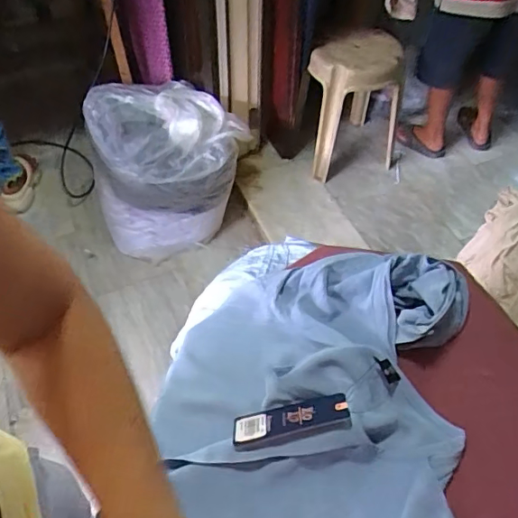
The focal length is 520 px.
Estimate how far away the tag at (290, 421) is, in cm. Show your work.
Edge pixels: (232, 436), (348, 406)
True size ≈ 12.2 cm
Apparent size = √((348 - 232)² + (436 - 406)²) = 120 px
Depth = focal length × true size / apparent size = 520 × 12.2 / 120 = 52.9 cm
